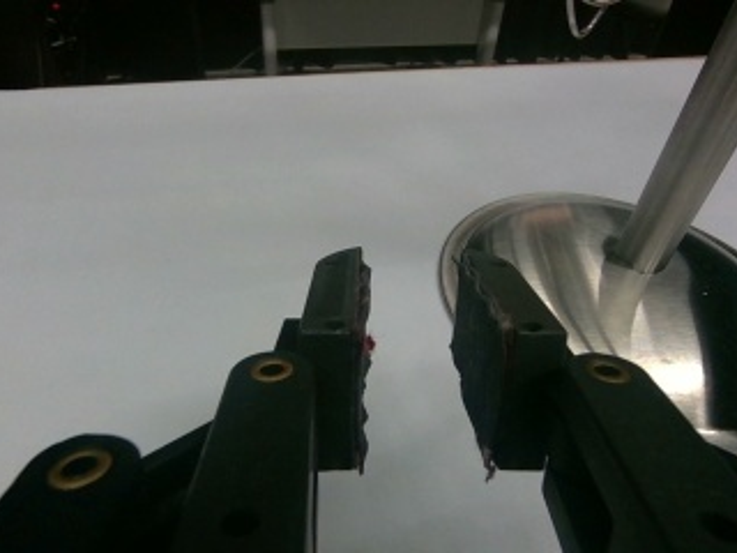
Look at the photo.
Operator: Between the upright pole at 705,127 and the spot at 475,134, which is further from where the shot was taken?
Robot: spot at 475,134
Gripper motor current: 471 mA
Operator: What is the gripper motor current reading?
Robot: 471 mA
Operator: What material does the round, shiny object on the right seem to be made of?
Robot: Polished metal
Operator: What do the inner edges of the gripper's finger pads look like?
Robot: Rough and ragged
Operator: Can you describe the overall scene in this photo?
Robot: A black two-fingered gripper is held open over a plain white surface. To the right is a shiny, round metal object with a slanting metal rod rising from it. The background beyond the white surface is mostly dark.
